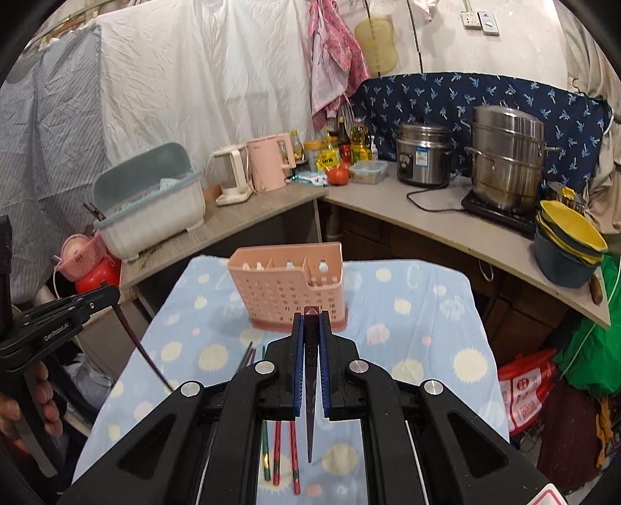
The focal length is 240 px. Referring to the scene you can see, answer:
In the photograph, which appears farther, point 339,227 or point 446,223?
point 339,227

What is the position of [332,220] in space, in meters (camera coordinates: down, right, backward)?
(-0.188, 0.093, -1.077)

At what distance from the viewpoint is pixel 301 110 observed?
1.084 metres

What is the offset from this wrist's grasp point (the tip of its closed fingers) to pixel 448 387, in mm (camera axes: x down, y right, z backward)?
(149, 201, -150)

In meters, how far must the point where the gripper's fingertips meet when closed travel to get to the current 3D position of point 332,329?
0.302

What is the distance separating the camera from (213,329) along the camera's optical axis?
454 millimetres

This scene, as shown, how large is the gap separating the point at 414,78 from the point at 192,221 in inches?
46.28

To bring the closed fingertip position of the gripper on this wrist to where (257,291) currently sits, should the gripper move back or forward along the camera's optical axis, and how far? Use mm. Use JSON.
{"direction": "forward", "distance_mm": 261}

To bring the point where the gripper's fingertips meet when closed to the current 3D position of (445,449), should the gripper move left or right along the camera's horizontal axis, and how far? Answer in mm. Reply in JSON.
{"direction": "right", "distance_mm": 32}

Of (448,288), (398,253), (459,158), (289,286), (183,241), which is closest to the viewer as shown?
(289,286)

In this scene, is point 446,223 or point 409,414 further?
point 446,223

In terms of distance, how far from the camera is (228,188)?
913 millimetres

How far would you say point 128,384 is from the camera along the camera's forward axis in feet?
1.090

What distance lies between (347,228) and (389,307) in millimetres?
678

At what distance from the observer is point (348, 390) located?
2.69 inches

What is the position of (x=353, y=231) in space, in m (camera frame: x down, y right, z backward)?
(-0.132, 0.181, -1.049)

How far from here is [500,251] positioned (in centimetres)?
48.9

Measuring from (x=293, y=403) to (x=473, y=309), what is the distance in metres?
0.443

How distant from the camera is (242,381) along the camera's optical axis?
0.067m

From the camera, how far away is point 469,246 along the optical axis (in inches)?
20.59

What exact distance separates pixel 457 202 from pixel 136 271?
43.25 inches

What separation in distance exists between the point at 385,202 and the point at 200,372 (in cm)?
74.2

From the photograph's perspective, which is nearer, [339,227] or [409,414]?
[409,414]

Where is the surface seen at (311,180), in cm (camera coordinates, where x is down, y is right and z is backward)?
(-34.6, -0.2, -98.5)

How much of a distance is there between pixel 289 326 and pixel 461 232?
0.529 meters

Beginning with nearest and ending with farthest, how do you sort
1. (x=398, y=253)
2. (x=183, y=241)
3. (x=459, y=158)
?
(x=183, y=241)
(x=398, y=253)
(x=459, y=158)

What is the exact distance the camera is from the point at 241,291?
0.402 m
